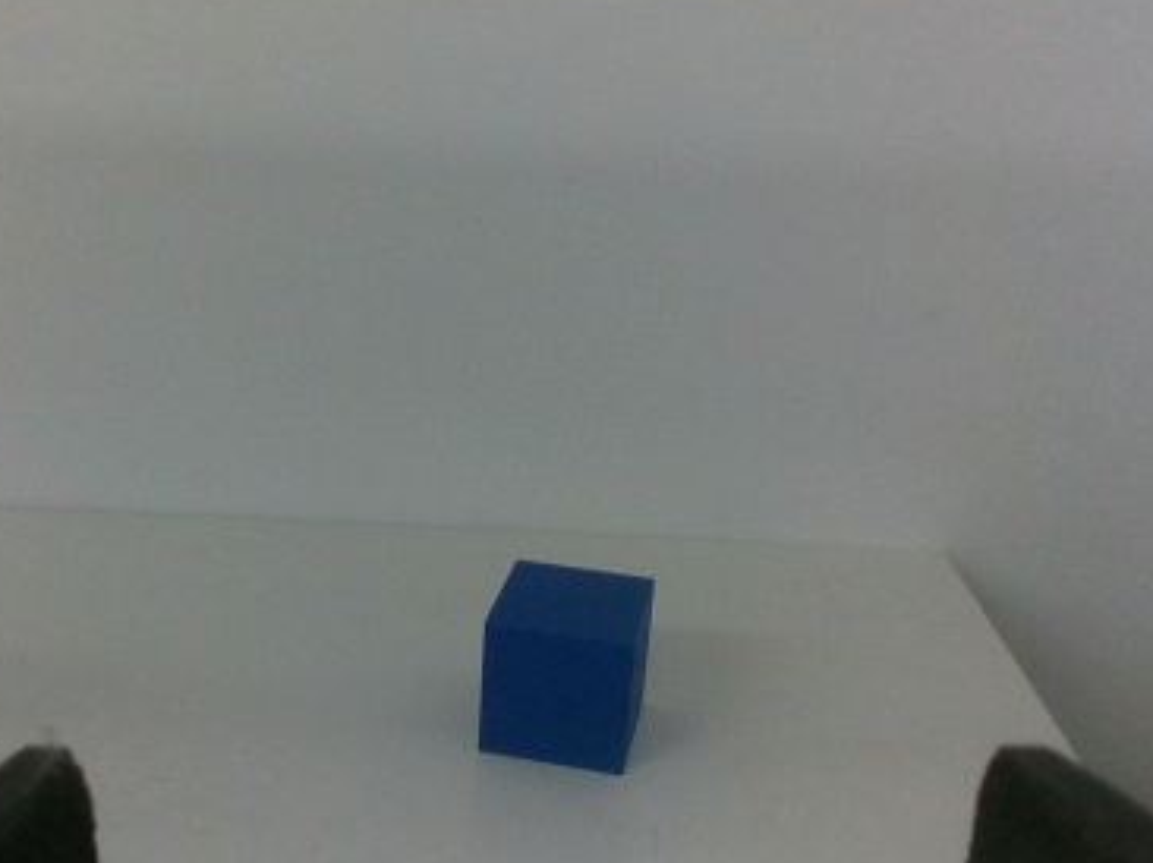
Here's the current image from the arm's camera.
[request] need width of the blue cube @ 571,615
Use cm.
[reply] Around 5.1 cm, I'd say.
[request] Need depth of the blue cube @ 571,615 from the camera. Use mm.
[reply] Looks like 468 mm.
